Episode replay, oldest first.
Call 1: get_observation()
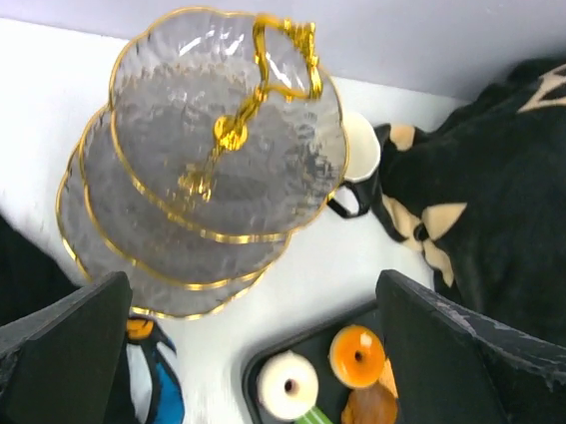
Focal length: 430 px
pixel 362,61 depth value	61 centimetres
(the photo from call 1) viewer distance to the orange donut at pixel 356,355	52 centimetres
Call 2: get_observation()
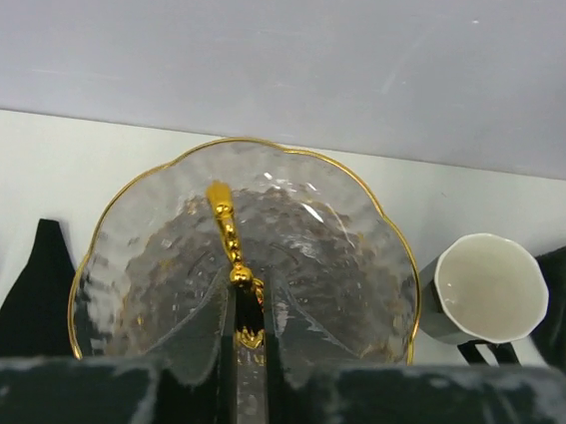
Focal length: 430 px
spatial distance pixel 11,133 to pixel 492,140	54 centimetres
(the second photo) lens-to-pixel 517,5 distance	29 centimetres
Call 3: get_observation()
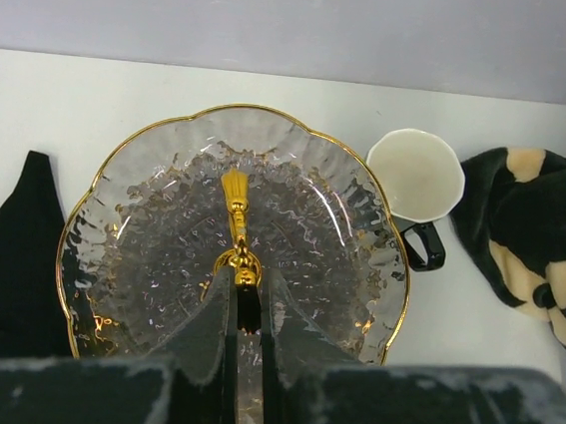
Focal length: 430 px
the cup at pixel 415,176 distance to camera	38 centimetres
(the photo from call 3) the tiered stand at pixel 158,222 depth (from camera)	17 centimetres
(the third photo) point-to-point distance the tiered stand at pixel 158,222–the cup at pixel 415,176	27 centimetres
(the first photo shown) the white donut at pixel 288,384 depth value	48 centimetres
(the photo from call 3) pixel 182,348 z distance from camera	8 centimetres
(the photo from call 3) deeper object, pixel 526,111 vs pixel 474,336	pixel 526,111
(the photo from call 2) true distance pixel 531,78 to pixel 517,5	8 centimetres
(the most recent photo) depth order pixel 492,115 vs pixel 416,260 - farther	pixel 492,115
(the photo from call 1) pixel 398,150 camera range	61 centimetres
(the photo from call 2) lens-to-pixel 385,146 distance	47 centimetres
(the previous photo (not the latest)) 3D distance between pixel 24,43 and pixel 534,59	44 centimetres
